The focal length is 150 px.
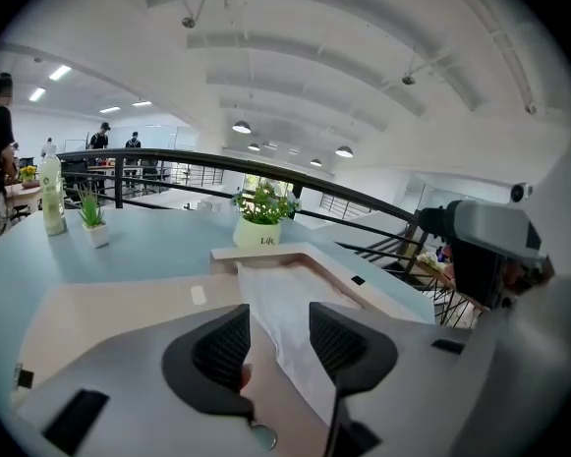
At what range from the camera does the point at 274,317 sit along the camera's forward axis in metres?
0.188

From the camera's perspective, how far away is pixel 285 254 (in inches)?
11.70

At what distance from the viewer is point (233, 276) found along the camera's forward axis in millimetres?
251

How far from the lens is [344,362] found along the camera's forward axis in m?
0.064

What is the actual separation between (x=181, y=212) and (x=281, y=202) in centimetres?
40.3

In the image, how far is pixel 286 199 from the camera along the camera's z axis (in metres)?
0.344

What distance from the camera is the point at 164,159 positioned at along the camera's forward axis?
2.500ft

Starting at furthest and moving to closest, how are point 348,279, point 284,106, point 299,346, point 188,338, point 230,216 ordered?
point 284,106 > point 230,216 > point 348,279 > point 299,346 > point 188,338

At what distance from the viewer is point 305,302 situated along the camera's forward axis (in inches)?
9.16

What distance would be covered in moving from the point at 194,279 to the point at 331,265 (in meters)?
0.260

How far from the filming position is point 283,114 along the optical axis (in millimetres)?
4024

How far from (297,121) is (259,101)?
51.20 inches

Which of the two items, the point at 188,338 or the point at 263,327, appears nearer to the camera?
the point at 188,338

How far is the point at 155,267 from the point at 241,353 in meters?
0.233

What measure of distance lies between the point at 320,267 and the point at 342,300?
7.6 centimetres

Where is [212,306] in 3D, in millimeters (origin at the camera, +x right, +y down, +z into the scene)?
(-102, 109, 182)

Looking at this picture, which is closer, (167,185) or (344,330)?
(344,330)

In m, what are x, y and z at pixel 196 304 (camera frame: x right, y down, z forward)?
(-0.126, 0.106, 0.175)

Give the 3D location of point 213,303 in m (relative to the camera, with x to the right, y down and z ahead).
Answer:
(-0.103, 0.108, 0.187)

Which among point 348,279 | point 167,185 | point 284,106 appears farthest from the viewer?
point 284,106

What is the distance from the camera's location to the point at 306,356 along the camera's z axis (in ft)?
0.461

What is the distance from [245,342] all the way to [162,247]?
30.1 centimetres

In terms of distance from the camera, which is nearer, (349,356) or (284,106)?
(349,356)
